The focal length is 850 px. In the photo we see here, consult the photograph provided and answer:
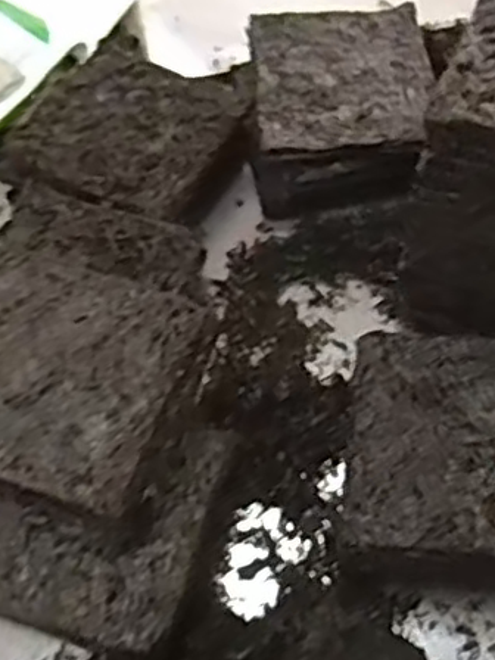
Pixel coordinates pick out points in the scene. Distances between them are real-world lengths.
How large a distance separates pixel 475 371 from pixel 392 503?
0.128 metres

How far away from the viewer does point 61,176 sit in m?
0.865

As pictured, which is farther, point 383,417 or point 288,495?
point 288,495

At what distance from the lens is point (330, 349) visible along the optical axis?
814 millimetres

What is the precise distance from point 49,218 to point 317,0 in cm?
48.6

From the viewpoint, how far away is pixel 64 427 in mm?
641

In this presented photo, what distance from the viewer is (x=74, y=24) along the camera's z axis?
0.996m

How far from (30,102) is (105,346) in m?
0.422

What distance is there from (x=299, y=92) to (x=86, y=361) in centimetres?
39.2

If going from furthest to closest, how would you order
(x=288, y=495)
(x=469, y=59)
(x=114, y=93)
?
(x=114, y=93), (x=288, y=495), (x=469, y=59)

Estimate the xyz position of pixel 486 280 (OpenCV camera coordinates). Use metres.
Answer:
(0.195, -0.040, 0.692)

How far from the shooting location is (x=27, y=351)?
26.40 inches

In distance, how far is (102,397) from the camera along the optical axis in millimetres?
649

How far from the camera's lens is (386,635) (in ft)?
2.192

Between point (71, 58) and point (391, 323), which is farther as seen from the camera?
point (71, 58)

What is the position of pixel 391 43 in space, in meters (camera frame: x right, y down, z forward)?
(0.154, -0.307, 0.912)

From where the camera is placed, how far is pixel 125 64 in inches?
36.60

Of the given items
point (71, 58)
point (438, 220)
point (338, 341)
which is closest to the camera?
point (438, 220)

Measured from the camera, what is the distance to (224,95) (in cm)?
90.2

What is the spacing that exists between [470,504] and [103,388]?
0.286 metres

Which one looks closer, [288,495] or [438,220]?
[438,220]

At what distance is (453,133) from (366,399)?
0.704ft

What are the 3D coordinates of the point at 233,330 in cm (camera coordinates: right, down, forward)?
(-1.4, 0.1, 83.1)
